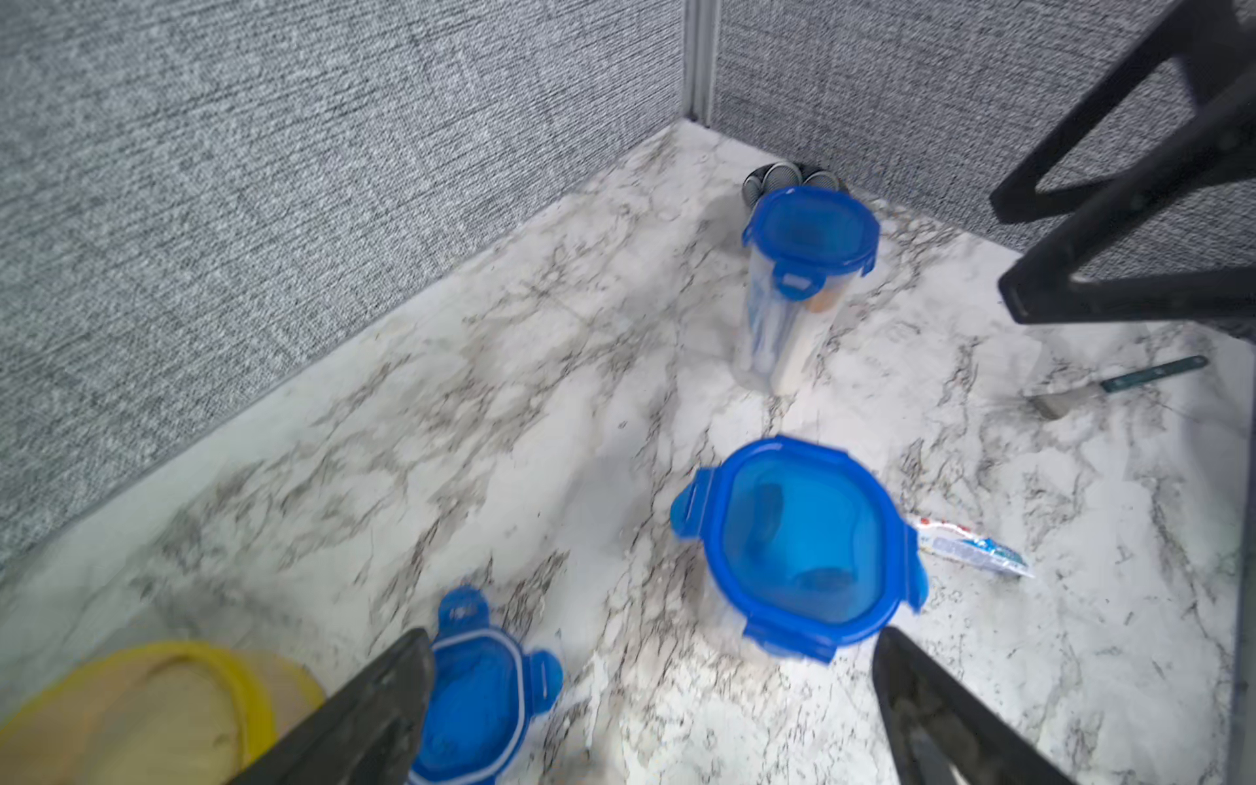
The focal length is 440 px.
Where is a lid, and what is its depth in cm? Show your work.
Location: (813, 560)
Edge pixels: (726, 596), (883, 488)
Span in the image = sqrt((883 - 726)**2 + (596 - 488)**2) = 191 px
True span ~ 8.2 cm
Depth = focal length * true span / span in the image = 440 * 8.2 / 191 = 18.9 cm
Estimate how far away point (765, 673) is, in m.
0.277
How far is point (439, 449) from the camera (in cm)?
35.7
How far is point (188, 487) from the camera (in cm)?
33.8
